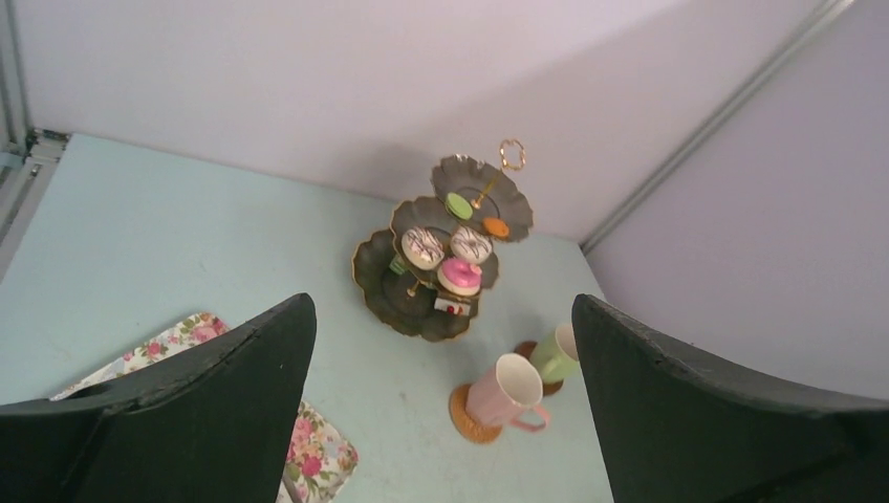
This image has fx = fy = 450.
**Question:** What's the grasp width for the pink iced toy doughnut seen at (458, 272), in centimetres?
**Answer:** ~6.6 cm.

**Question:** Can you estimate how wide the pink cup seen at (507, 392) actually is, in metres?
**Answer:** ~0.106 m.

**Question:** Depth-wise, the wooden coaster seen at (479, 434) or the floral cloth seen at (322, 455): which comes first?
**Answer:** The floral cloth.

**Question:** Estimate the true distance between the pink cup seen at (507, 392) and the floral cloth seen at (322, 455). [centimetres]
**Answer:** ~27.9 cm.

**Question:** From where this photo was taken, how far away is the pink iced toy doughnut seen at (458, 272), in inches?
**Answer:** ~27.1 in.

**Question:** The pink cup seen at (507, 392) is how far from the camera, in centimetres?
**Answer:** ~68.2 cm.

